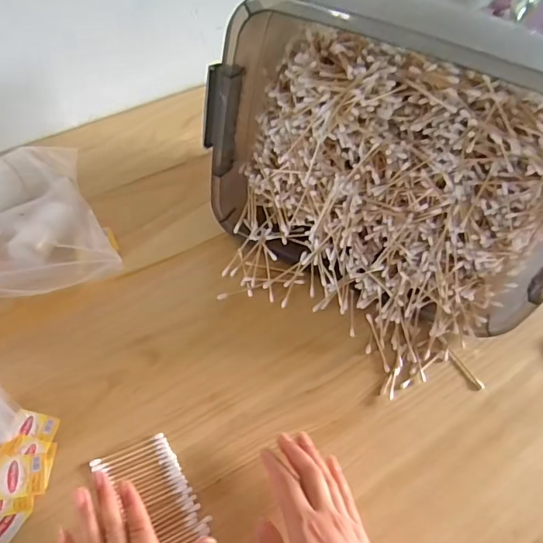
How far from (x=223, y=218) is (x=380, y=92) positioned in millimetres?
210

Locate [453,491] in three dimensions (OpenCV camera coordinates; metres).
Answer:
(0.170, 0.207, 0.427)

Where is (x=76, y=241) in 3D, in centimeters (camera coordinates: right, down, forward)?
(-21.3, -3.1, 50.7)

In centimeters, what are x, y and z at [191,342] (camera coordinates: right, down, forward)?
(-8.6, 7.7, 49.0)

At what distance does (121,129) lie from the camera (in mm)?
698

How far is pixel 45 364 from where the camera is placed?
454 mm

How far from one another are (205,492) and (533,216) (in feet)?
1.369

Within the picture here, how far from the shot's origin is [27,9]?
0.601 metres

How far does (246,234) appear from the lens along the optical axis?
1.902 feet

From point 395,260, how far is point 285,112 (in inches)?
7.84

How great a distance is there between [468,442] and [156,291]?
363mm

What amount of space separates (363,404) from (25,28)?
596 mm

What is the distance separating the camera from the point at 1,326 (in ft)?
1.574

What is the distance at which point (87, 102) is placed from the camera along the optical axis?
683 mm

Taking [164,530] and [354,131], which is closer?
[164,530]

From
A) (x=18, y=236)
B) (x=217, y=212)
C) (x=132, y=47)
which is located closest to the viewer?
(x=18, y=236)

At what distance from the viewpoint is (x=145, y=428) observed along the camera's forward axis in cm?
42.7

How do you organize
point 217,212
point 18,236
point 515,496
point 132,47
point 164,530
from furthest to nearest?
point 132,47
point 217,212
point 18,236
point 515,496
point 164,530

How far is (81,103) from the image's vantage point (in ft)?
2.227

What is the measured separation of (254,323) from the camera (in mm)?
517

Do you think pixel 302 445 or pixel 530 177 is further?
pixel 530 177

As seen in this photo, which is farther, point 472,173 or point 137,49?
point 137,49

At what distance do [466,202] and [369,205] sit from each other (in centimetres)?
9.7
